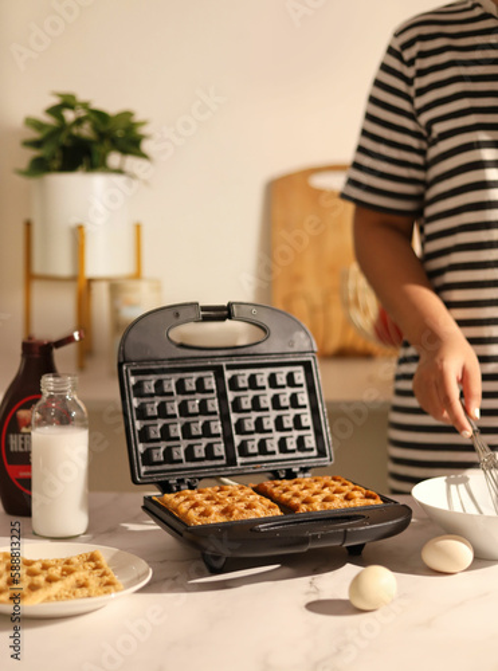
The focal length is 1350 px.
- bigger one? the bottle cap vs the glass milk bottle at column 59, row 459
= glass milk bottle
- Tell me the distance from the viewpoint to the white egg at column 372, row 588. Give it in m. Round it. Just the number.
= 1.3
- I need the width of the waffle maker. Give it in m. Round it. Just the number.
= 0.3
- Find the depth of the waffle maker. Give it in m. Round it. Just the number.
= 1.6
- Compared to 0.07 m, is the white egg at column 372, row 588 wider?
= Nope.
